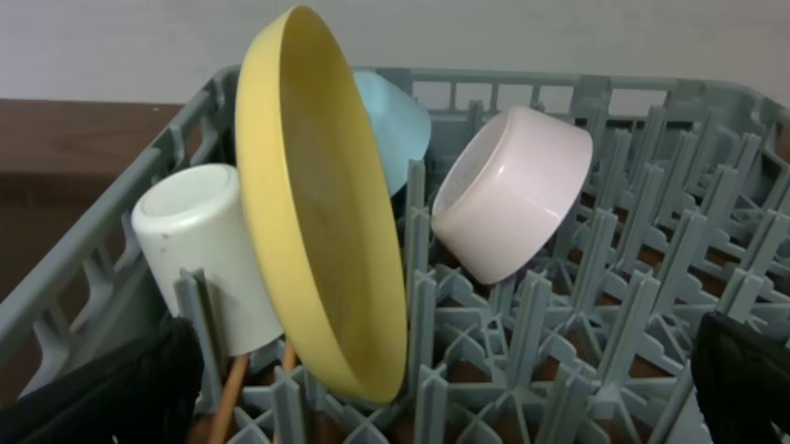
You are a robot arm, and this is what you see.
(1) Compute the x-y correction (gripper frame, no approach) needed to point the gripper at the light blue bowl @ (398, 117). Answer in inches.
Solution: Left: 1.1 in, down: 1.3 in
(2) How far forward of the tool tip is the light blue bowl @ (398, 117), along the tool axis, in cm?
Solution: 25.6 cm
